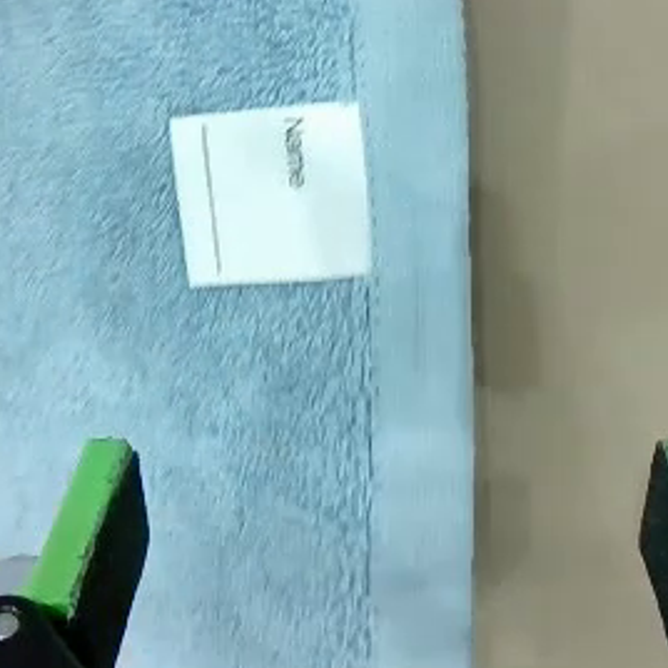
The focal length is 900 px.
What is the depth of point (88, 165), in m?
0.169
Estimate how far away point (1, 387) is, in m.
0.182
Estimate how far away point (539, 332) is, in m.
0.173
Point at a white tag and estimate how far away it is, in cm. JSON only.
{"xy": [270, 198], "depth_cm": 16.7}
